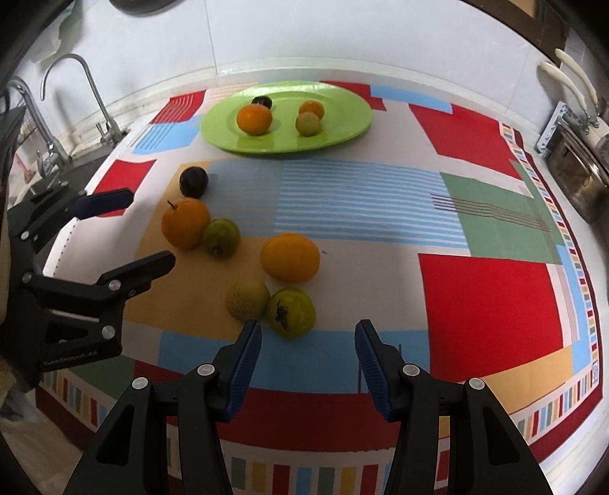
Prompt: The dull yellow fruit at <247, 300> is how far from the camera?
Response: I'd estimate 129 mm.

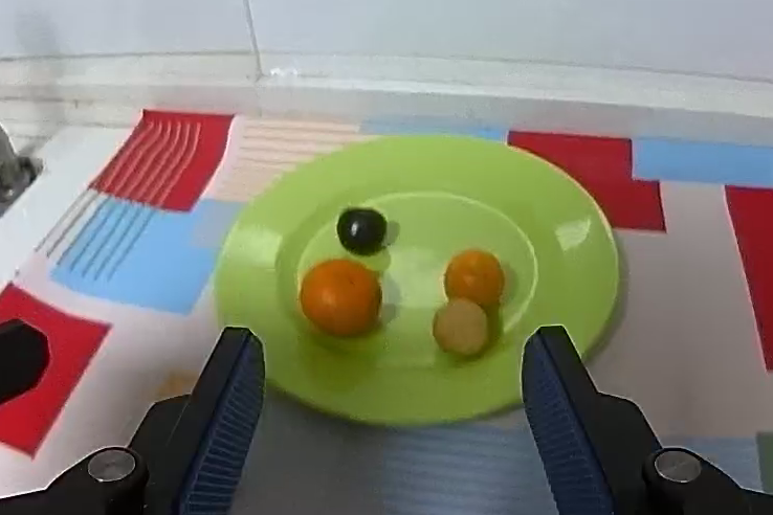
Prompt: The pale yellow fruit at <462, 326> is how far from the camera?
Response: I'd estimate 293 mm.

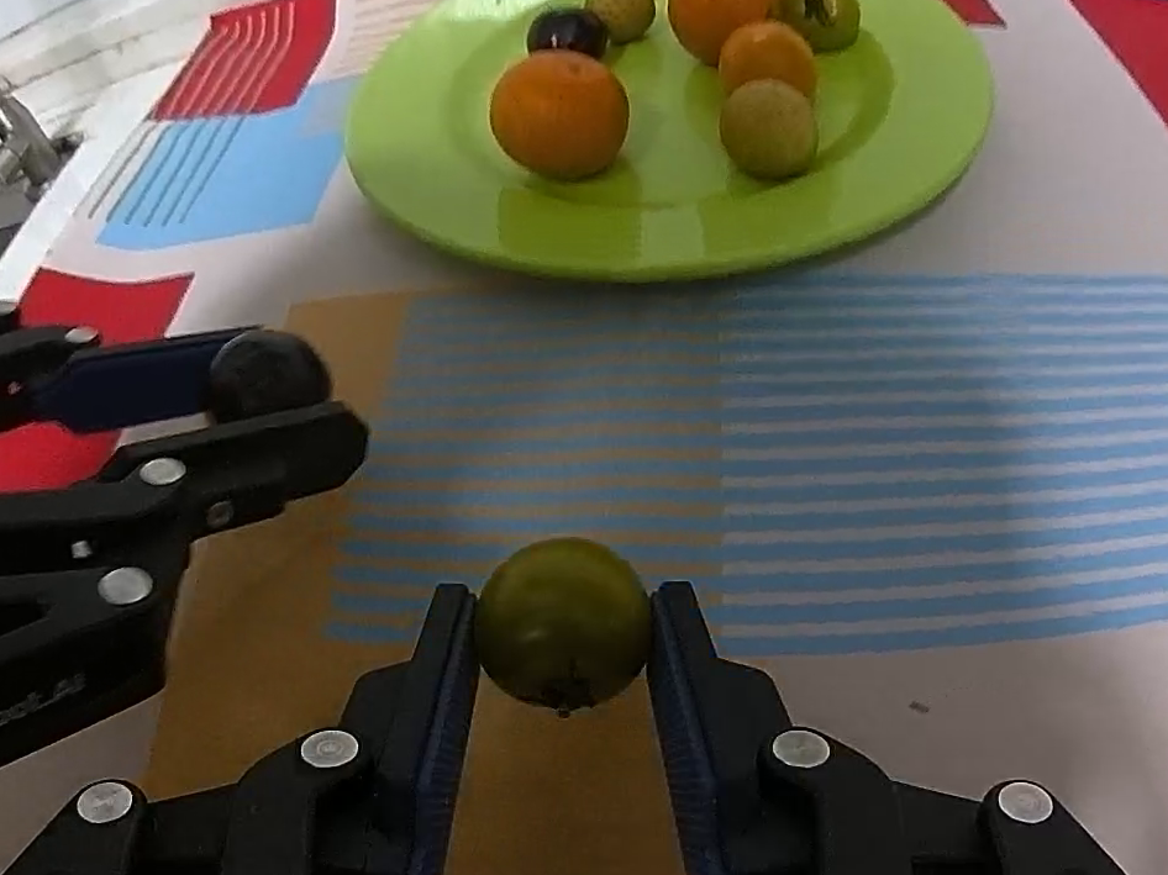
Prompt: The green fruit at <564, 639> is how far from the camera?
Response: I'd estimate 102 mm.

